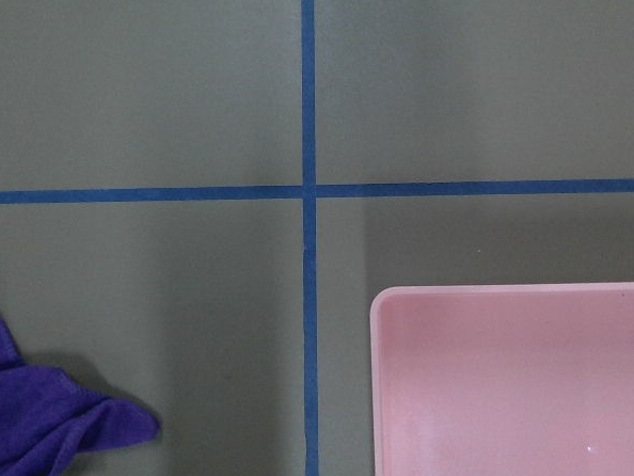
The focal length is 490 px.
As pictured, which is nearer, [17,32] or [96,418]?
[96,418]

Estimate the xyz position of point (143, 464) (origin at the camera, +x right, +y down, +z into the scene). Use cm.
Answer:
(-13.1, 17.1, 37.6)

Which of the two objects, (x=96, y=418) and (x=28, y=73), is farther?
(x=28, y=73)

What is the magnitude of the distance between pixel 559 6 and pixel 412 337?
0.277m

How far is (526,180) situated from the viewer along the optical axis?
14.50 inches

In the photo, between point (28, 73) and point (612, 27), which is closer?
point (612, 27)

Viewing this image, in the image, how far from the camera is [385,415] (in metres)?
0.364

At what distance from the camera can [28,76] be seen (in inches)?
15.55

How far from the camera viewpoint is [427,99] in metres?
0.376

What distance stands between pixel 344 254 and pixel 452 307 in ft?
0.292

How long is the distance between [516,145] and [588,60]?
8.6cm

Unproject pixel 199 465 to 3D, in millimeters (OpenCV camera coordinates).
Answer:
(-88, 170, 372)

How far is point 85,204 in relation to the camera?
387mm

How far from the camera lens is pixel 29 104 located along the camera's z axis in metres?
0.394

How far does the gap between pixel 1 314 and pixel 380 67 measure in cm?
35.0

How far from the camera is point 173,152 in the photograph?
1.264ft

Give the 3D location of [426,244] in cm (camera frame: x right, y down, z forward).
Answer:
(8.2, 0.5, 37.0)

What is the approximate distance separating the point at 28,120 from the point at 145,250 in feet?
0.463

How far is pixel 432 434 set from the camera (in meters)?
0.361

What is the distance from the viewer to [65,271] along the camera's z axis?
0.386 meters

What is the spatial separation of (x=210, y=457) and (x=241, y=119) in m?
0.257
